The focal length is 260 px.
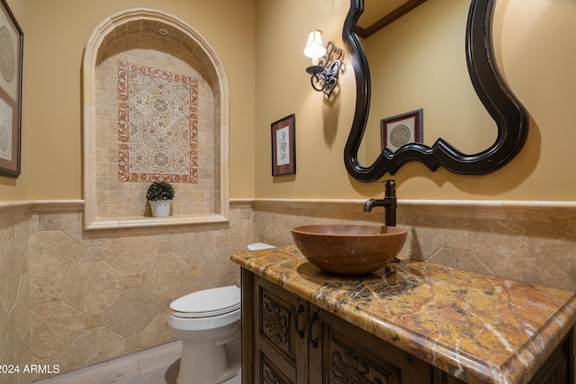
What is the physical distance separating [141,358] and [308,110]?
210 cm

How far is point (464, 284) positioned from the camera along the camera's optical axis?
2.72 ft

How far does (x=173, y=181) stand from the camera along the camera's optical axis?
223 cm

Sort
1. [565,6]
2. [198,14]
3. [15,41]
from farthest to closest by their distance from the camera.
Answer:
[198,14], [15,41], [565,6]

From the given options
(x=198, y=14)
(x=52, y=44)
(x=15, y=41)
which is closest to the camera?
(x=15, y=41)

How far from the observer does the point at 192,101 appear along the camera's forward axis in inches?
91.5

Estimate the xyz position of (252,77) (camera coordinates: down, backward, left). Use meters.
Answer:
(-1.10, -2.49, 0.34)

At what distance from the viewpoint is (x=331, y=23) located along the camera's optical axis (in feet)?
5.17

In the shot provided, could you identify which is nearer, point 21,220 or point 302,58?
point 21,220

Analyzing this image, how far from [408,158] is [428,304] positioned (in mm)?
686

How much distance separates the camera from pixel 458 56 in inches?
40.1

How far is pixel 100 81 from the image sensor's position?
1972 mm

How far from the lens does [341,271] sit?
847 millimetres

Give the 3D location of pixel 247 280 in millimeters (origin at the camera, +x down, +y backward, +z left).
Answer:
(403, -1179, 183)

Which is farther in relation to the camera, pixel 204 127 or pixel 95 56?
pixel 204 127

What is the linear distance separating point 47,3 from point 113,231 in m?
1.55

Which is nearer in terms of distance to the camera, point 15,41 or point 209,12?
point 15,41

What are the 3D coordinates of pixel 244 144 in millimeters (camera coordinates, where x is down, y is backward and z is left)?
(-445, -2441, 413)

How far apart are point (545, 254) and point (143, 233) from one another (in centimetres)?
219

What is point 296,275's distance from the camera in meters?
0.90

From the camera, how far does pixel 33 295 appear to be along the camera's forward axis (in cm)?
160

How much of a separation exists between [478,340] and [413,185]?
765 millimetres

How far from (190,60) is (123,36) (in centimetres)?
51
